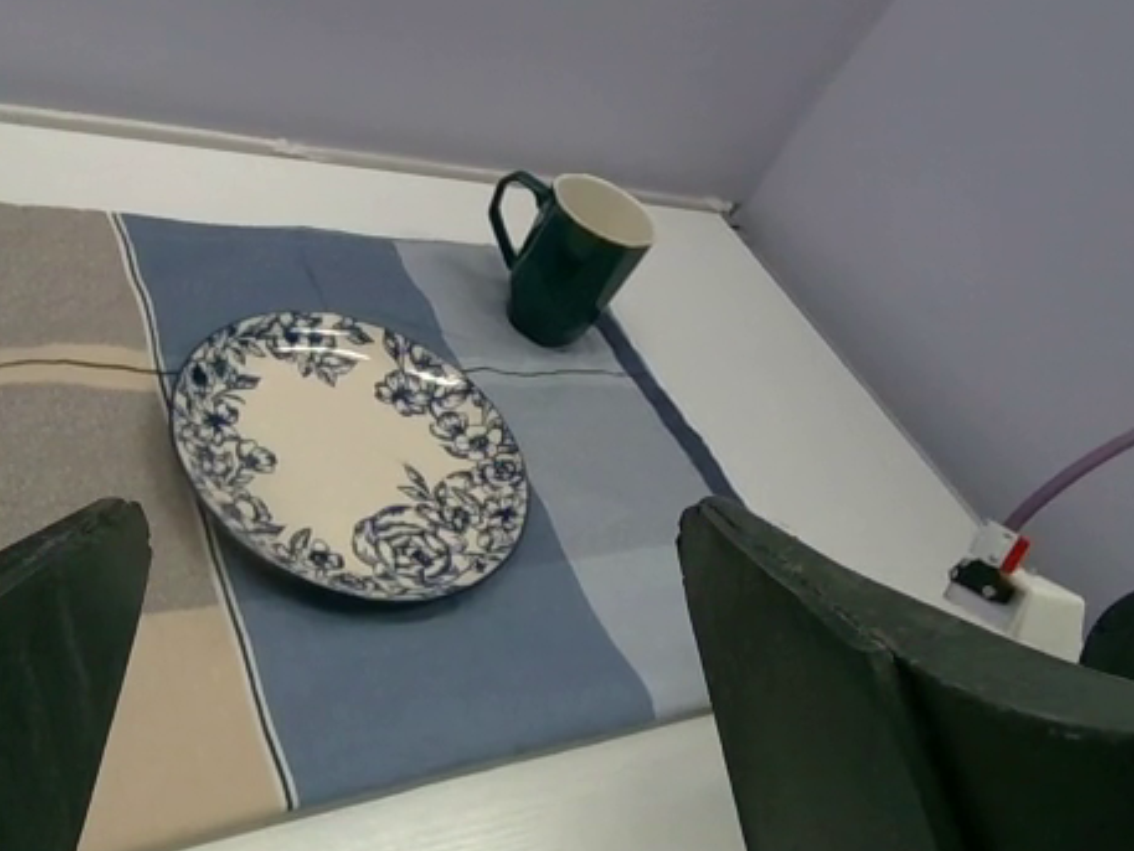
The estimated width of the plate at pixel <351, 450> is 21.3 cm.
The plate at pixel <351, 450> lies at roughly 57.4 cm from the camera.
